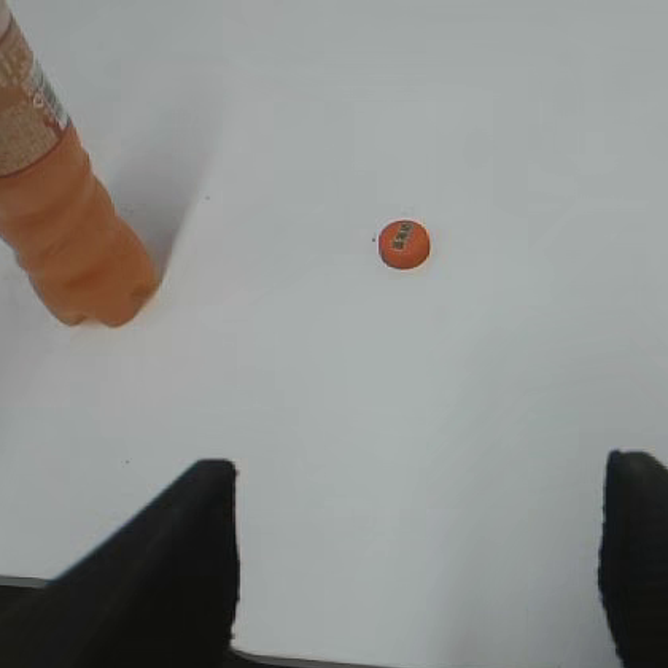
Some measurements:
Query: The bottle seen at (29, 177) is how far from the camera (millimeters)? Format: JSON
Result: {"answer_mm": 351}
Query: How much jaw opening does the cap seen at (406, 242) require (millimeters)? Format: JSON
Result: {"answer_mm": 30}
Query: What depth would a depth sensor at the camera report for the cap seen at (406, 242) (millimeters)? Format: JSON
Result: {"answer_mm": 445}
